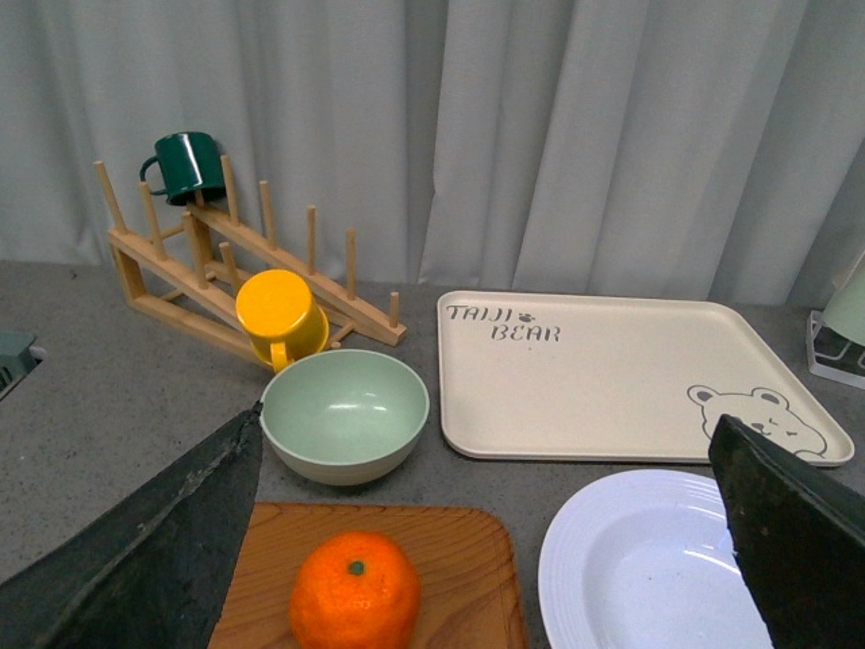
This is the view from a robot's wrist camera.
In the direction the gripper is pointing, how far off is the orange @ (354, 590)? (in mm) Approx. 100 mm.
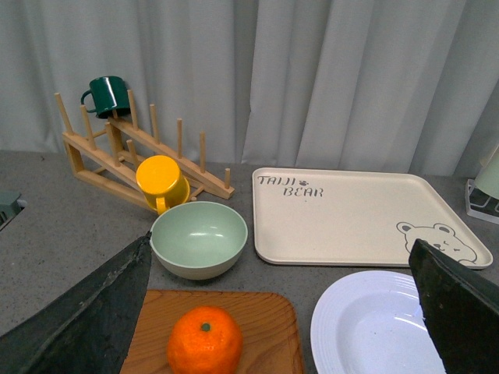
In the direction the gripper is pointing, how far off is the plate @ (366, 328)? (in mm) Approx. 170 mm.
